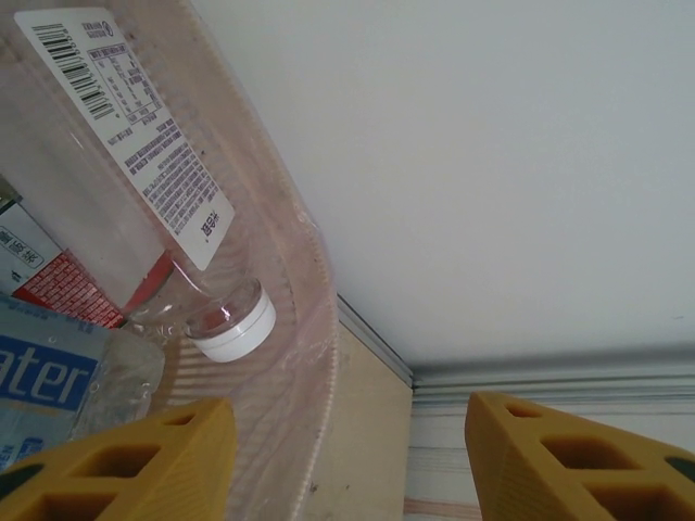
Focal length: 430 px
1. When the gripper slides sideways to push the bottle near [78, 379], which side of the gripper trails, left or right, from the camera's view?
Right
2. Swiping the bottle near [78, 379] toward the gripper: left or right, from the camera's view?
Right
